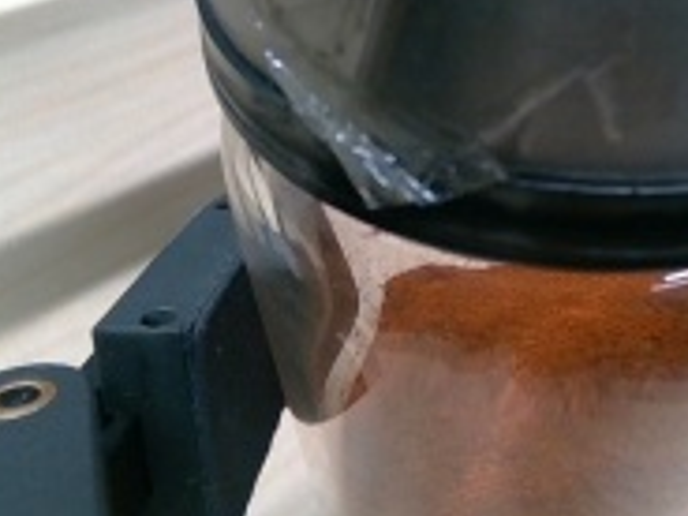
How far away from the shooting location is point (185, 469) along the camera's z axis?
79mm

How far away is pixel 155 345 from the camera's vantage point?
0.249ft

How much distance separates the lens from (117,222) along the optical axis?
0.273 meters

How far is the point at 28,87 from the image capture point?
34.6cm

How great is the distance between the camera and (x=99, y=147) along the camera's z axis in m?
0.309

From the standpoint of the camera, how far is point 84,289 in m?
0.251

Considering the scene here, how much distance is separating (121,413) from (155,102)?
0.873 ft

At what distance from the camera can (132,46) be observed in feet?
1.199

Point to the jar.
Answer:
[573, 312]

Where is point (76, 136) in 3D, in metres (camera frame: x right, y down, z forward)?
(-0.097, -0.046, 0.316)

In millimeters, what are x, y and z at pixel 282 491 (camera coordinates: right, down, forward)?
(-14, 55, 200)

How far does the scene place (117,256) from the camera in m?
0.260

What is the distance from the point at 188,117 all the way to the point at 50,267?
0.085 meters
